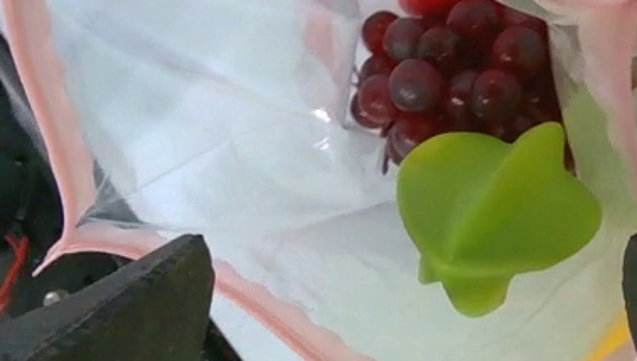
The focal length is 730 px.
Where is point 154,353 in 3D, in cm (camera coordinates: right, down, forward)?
(-2.6, 2.8, 12.2)

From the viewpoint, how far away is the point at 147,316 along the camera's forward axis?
120mm

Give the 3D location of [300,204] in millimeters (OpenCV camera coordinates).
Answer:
(-8, 13, 387)

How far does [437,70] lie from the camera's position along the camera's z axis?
29.2cm

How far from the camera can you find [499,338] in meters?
0.332

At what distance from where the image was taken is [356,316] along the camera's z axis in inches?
14.49

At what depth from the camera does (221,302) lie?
0.406 metres

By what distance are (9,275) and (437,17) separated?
1.002ft

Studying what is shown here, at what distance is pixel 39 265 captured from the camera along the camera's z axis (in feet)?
1.501

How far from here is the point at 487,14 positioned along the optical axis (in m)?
0.292

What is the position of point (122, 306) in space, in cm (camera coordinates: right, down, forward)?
(-2.8, 1.8, 11.0)

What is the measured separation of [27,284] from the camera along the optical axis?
1.507 feet

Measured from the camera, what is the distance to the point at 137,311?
0.116 m
